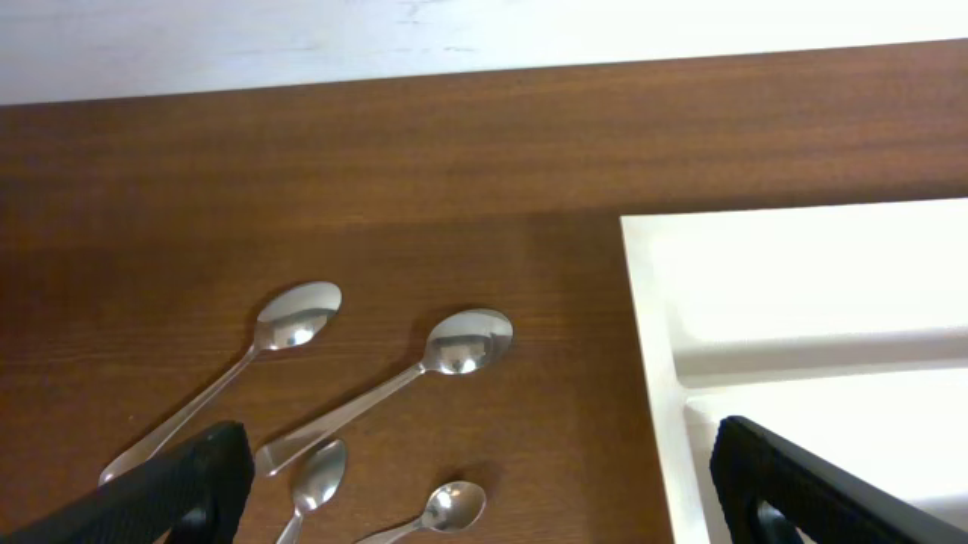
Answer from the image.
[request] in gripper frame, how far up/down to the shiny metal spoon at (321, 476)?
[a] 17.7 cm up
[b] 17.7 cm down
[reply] b
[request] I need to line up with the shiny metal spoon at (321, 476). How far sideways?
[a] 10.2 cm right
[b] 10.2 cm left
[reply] b
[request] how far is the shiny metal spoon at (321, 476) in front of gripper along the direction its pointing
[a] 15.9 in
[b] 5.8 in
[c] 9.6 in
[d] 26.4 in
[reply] b
